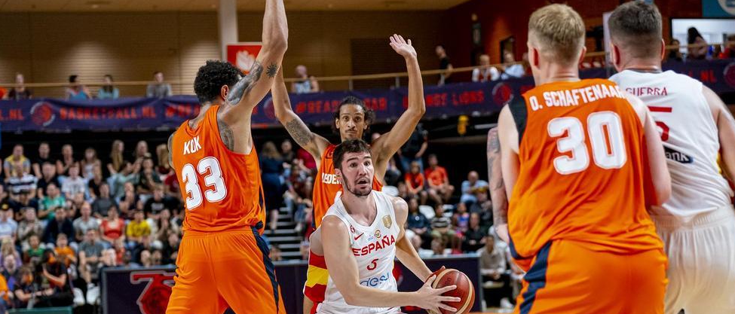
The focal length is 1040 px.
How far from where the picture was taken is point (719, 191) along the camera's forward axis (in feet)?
12.7

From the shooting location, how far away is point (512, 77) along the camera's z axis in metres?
22.9

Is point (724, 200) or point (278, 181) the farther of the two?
point (278, 181)

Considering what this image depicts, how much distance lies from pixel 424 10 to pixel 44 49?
11.5 m

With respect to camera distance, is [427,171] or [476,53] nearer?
[427,171]

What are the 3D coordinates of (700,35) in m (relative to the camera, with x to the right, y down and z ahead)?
(7.60, -2.77, 23.76)

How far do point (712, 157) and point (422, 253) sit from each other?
13534 millimetres

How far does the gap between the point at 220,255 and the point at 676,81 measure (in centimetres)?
241

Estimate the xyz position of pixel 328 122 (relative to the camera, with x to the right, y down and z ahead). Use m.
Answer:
(-0.90, -0.80, 23.82)

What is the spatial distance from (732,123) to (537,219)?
3.28 ft

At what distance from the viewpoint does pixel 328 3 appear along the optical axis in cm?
3072

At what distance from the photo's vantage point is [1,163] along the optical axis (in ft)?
72.3

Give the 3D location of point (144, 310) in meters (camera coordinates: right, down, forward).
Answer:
(-3.27, 2.26, 15.15)

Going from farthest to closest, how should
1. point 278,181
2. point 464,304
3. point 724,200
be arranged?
point 278,181 > point 464,304 > point 724,200

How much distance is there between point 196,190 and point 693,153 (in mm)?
2557

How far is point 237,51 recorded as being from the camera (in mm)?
20162

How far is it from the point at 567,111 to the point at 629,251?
490mm

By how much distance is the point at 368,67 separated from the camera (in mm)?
32241

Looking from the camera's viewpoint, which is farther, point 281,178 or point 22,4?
point 22,4

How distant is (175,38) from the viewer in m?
30.9

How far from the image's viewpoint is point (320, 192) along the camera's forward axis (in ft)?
21.7

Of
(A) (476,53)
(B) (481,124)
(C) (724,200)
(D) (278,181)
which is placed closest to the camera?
(C) (724,200)

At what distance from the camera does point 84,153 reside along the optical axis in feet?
77.5
